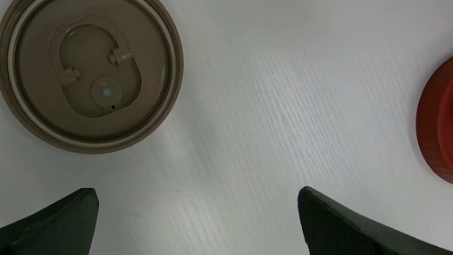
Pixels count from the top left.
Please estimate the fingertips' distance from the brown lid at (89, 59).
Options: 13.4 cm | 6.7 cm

13.4 cm

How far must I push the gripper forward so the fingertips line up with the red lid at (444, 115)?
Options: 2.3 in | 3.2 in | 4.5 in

4.5 in

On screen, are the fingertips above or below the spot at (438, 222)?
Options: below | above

above

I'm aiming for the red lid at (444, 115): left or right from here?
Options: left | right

right

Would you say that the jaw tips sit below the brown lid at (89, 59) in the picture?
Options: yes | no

yes

